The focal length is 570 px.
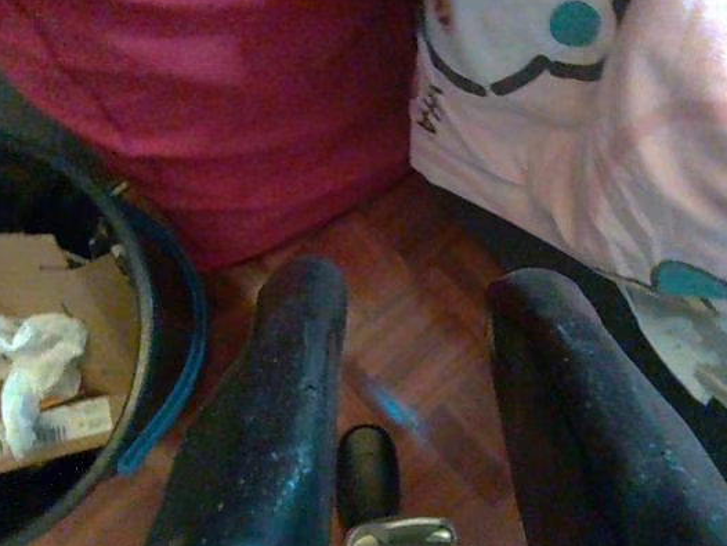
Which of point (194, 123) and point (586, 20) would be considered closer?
point (586, 20)

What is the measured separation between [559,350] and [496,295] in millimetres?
26

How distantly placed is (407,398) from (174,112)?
403mm

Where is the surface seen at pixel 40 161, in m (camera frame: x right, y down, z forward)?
(-0.221, -0.076, 0.385)

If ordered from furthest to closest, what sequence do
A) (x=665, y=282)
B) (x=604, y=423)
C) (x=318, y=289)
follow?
(x=665, y=282) > (x=318, y=289) > (x=604, y=423)

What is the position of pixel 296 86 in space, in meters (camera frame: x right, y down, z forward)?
(-0.052, -0.143, 0.428)

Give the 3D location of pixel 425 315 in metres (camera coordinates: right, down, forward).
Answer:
(0.071, 0.050, 0.656)

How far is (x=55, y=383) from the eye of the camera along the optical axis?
460 millimetres

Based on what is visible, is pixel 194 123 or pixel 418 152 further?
pixel 418 152

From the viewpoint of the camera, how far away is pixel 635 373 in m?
0.07

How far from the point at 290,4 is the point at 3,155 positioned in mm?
226

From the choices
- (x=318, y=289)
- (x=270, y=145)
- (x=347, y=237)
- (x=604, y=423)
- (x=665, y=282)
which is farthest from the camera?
(x=347, y=237)

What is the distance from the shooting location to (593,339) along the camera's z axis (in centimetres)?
7.4

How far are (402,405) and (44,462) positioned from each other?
1.148 feet

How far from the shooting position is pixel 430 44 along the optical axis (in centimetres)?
37.0

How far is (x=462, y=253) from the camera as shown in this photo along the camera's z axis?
2.191 feet

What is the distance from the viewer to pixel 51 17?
0.27 m

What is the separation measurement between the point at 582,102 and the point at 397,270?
0.39m

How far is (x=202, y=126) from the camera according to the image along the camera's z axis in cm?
40.2

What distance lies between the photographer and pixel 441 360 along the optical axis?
0.65 meters

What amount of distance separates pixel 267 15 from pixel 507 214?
20.8 cm

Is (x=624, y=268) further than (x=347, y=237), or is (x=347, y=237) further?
(x=347, y=237)

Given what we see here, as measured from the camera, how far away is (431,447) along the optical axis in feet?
2.06
